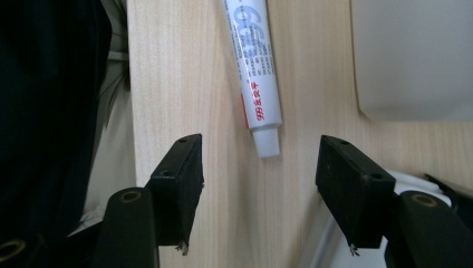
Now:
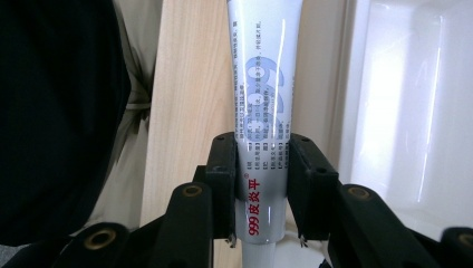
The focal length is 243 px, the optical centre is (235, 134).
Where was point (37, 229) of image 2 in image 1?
[15, 228]
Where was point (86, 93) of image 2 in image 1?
[41, 24]
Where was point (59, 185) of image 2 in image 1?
[26, 159]
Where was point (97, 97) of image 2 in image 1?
[60, 32]
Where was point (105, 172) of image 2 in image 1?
[92, 141]
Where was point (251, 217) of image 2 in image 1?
moved
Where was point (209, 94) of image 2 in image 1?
out of view
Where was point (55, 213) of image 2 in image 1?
[34, 204]
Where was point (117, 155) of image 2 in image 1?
[106, 118]
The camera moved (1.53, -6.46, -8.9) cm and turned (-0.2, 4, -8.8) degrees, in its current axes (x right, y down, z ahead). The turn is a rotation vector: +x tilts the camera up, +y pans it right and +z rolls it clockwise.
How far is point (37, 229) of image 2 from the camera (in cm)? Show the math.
Same point in image 1: (15, 228)
Lens distortion: small
Without the rotation = (15, 228) rotated by (0.2, -4, 8.8) degrees = (-31, 195)
Disparity in x = -31 - 37 = -68 px
Pixels from centre = -31 - 235 = -266 px
Depth = (focal length * move right - pixels from centre * move ahead) / disparity = (243 * 1.53 - (-266) * (-8.9)) / (-68) = (371.79 - 2367.4) / (-68) = -1995.61 / (-68) = 29.3 cm
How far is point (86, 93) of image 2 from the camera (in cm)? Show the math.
Same point in image 1: (41, 24)
Lens distortion: small
Without the rotation = (41, 24) rotated by (0.2, -4, 8.8) degrees = (32, -15)
Disparity in y = -15 - 93 = -108 px
Pixels from centre = -15 - 134 = -149 px
Depth = (focal length * move down - pixels from centre * move ahead) / disparity = (243 * (-6.46) - (-149) * (-8.9)) / (-108) = (-1569.78 - 1326.1) / (-108) = -2895.88 / (-108) = 26.8 cm
